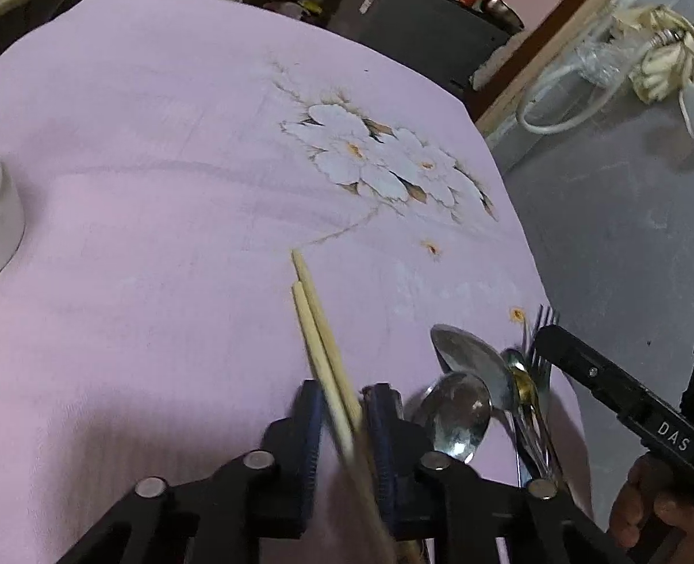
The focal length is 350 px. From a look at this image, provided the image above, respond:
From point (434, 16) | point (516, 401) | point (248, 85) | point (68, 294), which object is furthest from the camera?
point (434, 16)

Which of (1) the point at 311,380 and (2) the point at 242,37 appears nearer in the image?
(1) the point at 311,380

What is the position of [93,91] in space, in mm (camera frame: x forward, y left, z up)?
(149, 151, 118)

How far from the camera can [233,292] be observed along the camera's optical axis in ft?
0.425

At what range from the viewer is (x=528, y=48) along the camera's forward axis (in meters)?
0.686

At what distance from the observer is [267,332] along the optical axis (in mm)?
127

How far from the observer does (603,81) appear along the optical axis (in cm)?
51.4

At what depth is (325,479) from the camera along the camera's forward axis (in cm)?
10.4

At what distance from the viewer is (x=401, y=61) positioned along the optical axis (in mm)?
983

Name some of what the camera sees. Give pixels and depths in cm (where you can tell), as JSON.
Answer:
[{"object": "pink tablecloth", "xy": [150, 179], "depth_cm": 13.9}, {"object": "gold spoon", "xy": [521, 389], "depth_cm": 16.5}, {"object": "fork", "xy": [544, 323]}]

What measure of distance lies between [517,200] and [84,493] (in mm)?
990

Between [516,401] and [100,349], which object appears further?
[516,401]

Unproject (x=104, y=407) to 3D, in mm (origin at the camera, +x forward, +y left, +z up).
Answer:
(86, 75, -38)

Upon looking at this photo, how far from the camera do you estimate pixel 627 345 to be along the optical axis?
1.648ft

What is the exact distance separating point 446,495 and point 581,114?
89.7cm

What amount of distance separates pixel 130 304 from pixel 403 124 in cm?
27.3

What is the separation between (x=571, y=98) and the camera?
2.146 feet

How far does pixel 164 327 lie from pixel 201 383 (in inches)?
0.92
